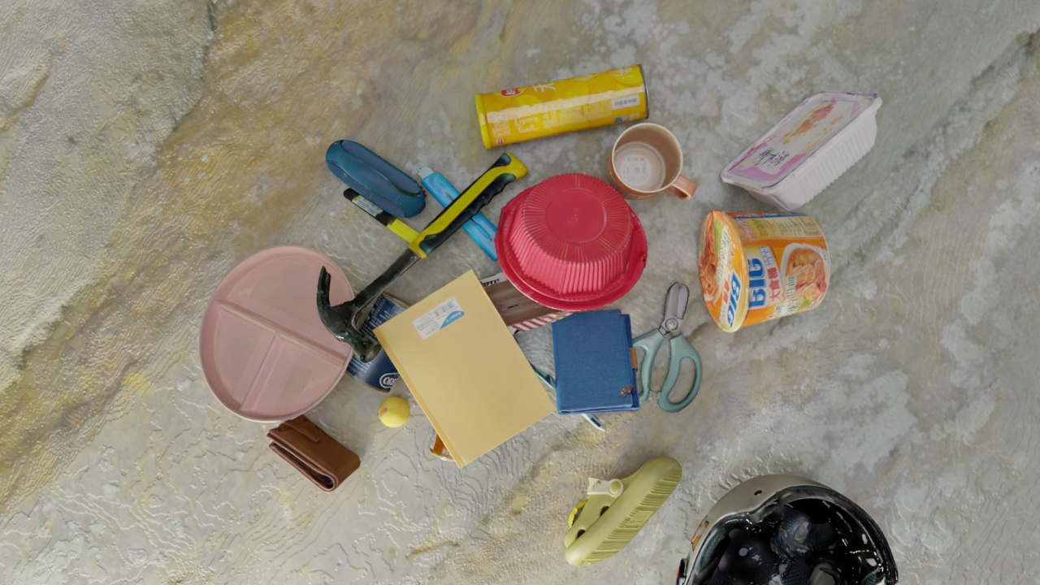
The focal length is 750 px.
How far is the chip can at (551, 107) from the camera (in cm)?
94.4
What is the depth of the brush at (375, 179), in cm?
95.2
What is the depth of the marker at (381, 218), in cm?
98.4
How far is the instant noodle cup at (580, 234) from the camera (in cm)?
91.0
